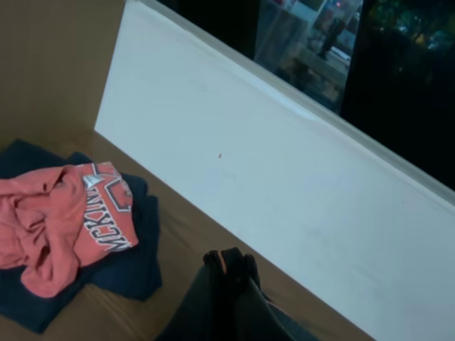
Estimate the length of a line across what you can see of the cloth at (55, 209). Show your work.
Actual size ≈ 19.1 cm
Edge pixels: (50, 167), (66, 286)
Size in pixels = √((66 - 50)² + (286 - 167)²) = 120 px
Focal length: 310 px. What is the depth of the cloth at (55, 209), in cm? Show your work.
Distance from the camera = focal length × actual size / size in pixels = 310 × 19.1 / 120 = 49.3 cm
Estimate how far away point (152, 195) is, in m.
0.70
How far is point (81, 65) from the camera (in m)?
0.67
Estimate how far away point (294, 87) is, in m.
0.64
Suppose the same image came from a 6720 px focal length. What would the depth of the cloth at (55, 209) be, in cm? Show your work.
Distance from the camera = focal length × actual size / size in pixels = 6720 × 19.1 / 120 = 1069.6 cm
